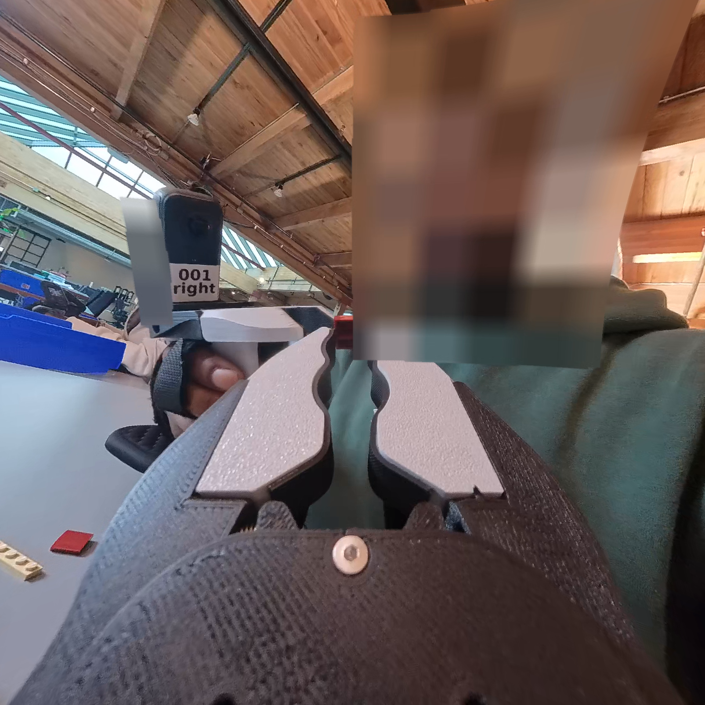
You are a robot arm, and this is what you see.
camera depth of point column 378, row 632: 1.6 inches
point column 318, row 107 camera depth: 100.2 inches
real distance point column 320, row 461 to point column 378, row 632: 1.3 inches
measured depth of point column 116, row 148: 159.0 inches
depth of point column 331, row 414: 13.7 inches
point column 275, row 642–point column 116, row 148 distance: 230.4 inches
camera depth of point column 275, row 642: 1.6 inches
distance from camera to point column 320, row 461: 2.8 inches
